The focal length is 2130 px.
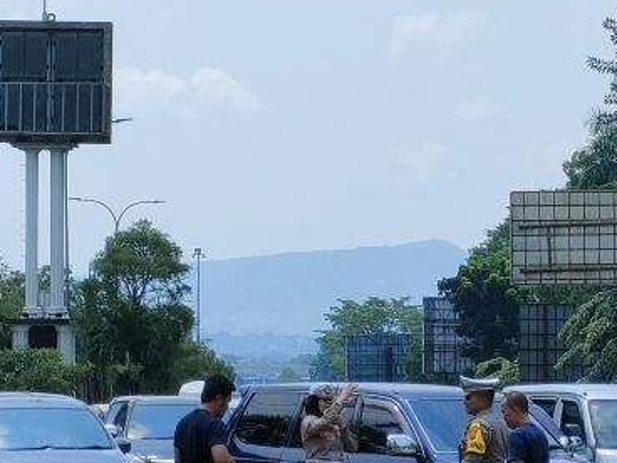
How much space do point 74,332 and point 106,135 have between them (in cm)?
1099

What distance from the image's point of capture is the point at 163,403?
30.1 m

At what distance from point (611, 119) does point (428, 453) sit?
161ft

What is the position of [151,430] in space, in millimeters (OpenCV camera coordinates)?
(-2159, 2736, 29305)

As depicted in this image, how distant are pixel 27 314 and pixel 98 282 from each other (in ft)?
33.4

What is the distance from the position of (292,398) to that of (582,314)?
173ft

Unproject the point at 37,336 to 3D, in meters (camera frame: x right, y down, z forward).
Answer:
(-8.40, 3.25, 66.10)

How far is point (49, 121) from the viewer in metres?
62.8

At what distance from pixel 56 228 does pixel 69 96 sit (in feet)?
33.1

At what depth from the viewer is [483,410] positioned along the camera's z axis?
15.4m

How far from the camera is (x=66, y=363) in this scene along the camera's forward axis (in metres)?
65.2

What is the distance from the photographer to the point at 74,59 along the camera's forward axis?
205 ft

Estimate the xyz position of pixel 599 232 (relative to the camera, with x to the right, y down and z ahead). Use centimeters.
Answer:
(753, 2, 5512)

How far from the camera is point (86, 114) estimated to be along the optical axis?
6321 centimetres

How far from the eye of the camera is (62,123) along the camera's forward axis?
2480 inches

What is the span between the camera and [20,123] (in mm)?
62313

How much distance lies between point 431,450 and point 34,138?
46701 millimetres

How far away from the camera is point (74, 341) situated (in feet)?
235
